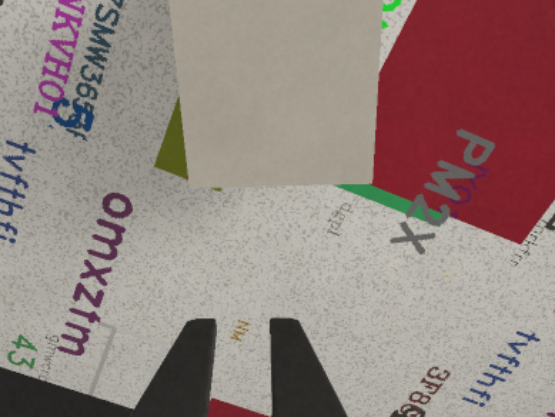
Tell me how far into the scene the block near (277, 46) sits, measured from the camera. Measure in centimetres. 16.1
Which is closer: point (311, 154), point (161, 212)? point (311, 154)
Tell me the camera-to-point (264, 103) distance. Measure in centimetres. 16.9
